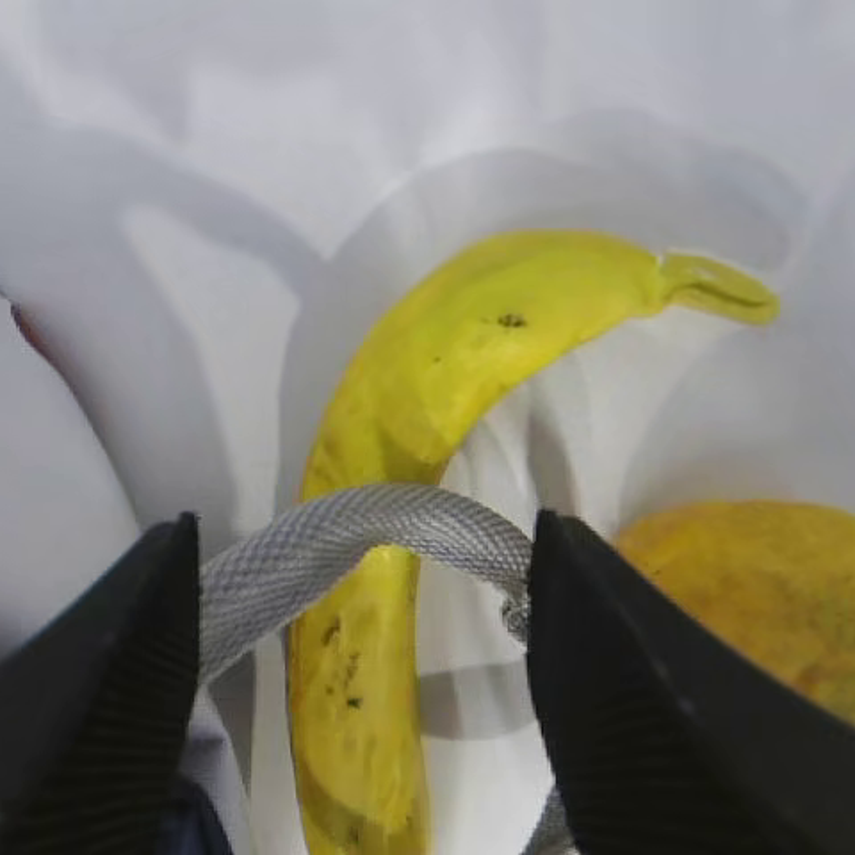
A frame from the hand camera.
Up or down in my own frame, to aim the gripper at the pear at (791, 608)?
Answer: Down.
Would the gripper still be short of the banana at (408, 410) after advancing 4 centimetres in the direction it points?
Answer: Yes.
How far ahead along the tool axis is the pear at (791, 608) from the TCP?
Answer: Around 0.031 metres.
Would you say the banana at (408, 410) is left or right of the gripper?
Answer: Right.
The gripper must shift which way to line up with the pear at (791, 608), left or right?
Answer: Right.
